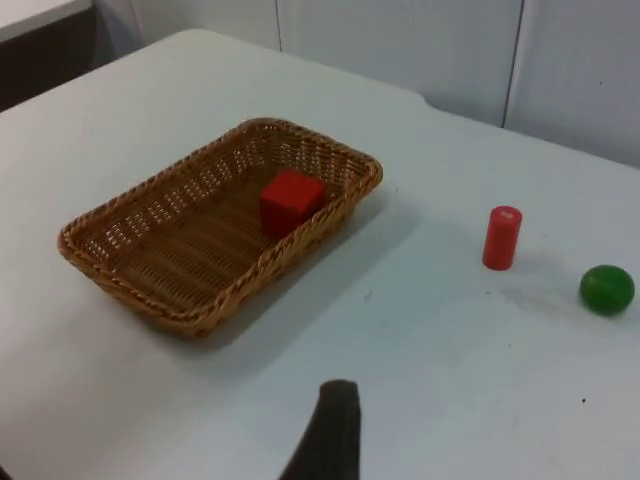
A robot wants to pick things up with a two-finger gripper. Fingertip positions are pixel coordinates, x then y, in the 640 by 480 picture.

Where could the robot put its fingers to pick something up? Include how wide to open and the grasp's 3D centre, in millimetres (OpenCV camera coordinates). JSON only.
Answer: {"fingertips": [[475, 234], [529, 243]], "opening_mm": 50, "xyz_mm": [176, -17, 590]}

